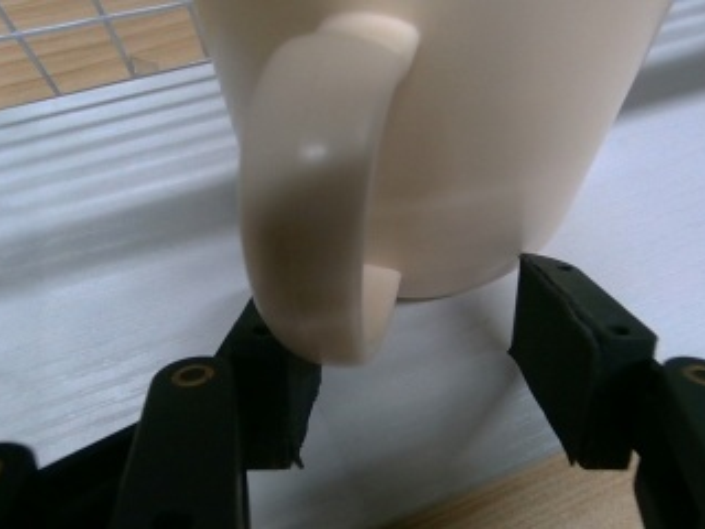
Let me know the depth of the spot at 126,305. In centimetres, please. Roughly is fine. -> 12 cm
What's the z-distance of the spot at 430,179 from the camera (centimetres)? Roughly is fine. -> 8 cm
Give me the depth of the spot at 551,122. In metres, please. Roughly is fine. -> 0.08 m
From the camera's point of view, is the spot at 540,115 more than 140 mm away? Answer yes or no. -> No
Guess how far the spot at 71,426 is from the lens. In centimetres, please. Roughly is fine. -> 11 cm
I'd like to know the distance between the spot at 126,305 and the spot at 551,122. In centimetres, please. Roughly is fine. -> 11 cm
